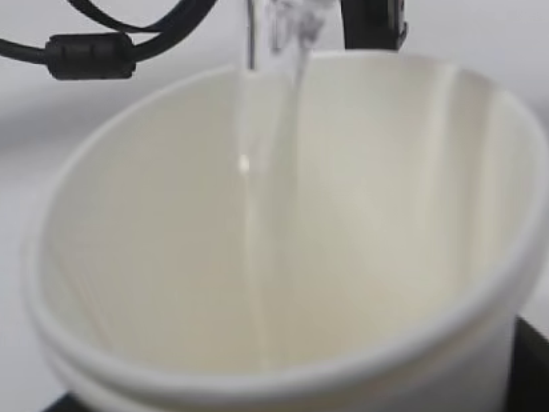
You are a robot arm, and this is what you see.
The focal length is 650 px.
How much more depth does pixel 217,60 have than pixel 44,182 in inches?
Just about 3.4 inches.

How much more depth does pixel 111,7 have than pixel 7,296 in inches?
Just about 11.0 inches.

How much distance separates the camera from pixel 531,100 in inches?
Depth: 13.4 inches.

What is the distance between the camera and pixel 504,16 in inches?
It's 16.8 inches away.

